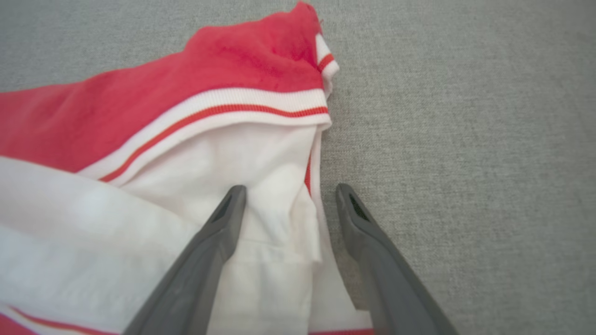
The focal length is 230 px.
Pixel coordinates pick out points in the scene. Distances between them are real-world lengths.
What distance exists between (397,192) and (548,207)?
0.216 ft

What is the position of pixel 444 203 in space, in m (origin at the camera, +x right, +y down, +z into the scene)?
(0.063, 0.008, 0.098)

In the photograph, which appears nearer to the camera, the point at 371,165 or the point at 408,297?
the point at 408,297

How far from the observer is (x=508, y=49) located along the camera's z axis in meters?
0.13

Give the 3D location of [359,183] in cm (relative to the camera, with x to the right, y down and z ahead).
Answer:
(2.7, -0.1, 10.3)

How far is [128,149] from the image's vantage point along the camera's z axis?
0.10m

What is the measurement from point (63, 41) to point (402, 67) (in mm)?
241

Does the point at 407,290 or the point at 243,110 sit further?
the point at 243,110

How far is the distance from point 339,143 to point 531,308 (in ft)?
0.34

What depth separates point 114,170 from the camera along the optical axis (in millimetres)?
103

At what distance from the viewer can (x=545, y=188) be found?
3.83 inches

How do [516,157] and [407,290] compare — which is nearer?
[407,290]

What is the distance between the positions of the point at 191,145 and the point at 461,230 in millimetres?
120

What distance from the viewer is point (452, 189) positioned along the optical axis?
10.0 cm

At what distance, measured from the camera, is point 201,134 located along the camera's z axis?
96 millimetres

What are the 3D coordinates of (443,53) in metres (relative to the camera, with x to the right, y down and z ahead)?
(0.082, -0.074, 0.126)

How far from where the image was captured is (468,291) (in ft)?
0.29

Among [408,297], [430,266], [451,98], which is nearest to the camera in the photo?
[408,297]

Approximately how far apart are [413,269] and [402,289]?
0.109 ft

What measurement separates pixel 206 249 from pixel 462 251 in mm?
99

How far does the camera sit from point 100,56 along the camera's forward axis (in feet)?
0.48

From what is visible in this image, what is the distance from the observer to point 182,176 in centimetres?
10.0

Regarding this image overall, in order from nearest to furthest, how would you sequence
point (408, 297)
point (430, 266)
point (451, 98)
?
1. point (408, 297)
2. point (430, 266)
3. point (451, 98)
